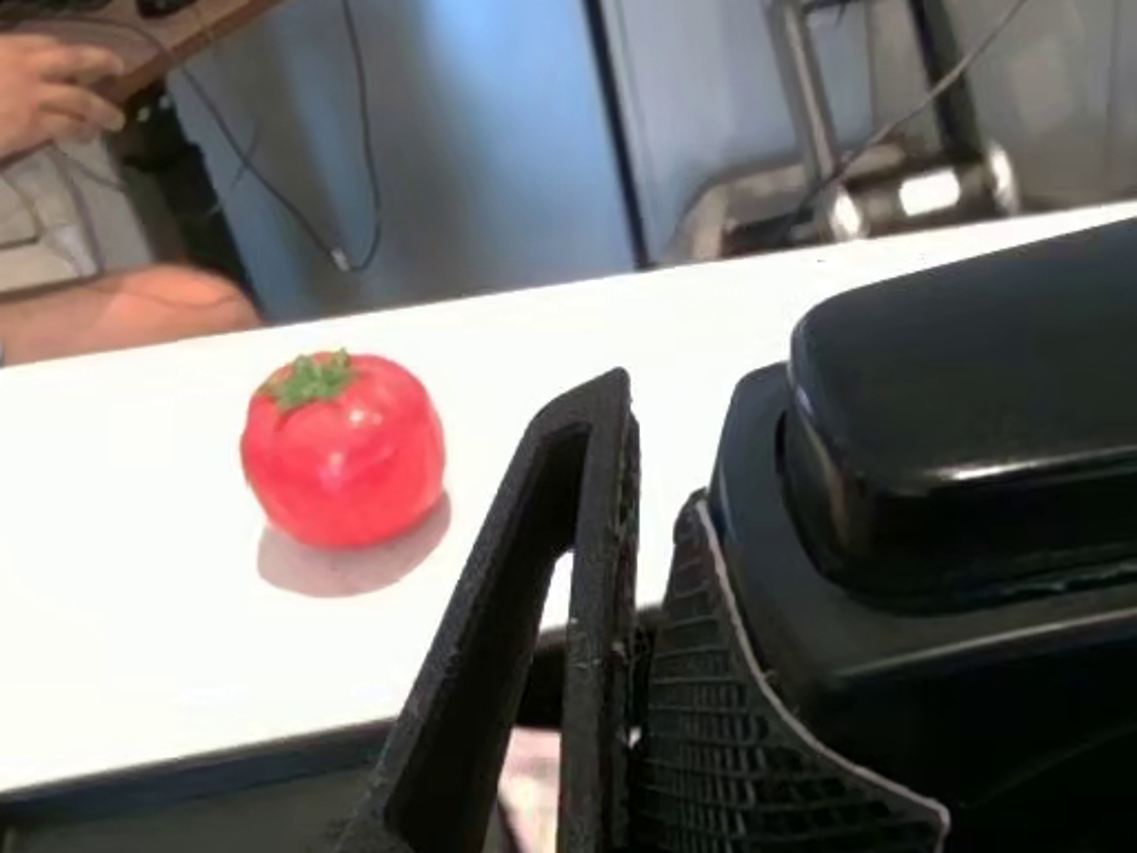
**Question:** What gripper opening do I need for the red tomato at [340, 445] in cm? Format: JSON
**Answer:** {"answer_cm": 7.4}

